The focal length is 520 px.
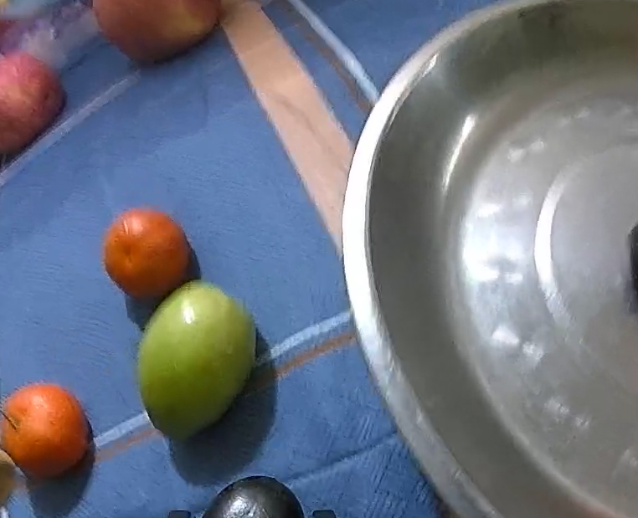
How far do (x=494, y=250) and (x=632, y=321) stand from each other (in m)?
0.054

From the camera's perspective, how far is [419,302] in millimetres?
156

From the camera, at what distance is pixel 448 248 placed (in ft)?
0.572

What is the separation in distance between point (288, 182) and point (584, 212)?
0.117 metres

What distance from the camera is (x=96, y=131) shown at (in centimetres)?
29.2

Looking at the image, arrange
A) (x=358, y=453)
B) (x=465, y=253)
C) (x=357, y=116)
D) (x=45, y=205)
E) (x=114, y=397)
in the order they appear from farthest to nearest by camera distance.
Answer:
(x=45, y=205) > (x=357, y=116) > (x=114, y=397) > (x=465, y=253) > (x=358, y=453)

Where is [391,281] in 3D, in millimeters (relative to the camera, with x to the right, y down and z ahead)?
(21, 6, 152)

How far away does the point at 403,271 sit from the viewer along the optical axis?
0.517 ft

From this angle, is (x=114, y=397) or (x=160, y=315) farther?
(x=114, y=397)

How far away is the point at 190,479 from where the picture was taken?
0.167 meters

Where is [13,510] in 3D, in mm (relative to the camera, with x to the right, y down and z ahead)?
(-141, 110, 185)

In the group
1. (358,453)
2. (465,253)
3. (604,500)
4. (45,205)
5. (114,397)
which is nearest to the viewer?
(604,500)

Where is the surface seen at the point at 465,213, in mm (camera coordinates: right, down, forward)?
(53, -18, 181)

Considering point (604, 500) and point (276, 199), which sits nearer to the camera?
point (604, 500)

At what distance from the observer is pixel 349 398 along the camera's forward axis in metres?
0.163

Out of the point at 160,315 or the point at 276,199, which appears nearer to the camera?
the point at 160,315

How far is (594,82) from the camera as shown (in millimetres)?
188

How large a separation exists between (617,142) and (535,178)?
42 millimetres

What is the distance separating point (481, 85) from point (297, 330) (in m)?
0.121

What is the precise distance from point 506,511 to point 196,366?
0.335ft

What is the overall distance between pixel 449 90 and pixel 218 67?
14.0 centimetres

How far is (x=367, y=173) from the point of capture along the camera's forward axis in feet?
0.542

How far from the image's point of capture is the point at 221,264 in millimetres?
207
